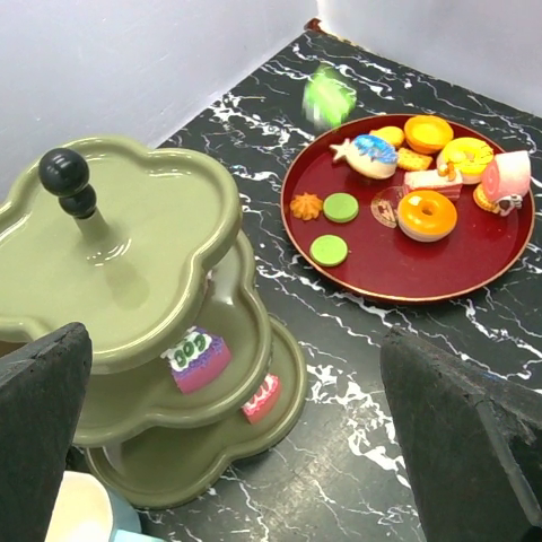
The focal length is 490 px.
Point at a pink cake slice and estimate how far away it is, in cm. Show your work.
Location: (199, 356)
Endpoints: (175, 380), (219, 336)
Size in the image = √((219 - 175)² + (380 - 336)²) = 62 px
Physical size ≈ 4.7 cm
Depth = focal length · physical size / size in the image = 490 · 4.7 / 62 = 37.1 cm
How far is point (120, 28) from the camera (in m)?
0.644
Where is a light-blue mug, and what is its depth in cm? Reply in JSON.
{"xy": [93, 516], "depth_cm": 37.2}
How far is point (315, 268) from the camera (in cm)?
56.6
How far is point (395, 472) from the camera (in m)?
0.460
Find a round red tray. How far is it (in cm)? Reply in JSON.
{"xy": [395, 270], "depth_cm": 57.4}
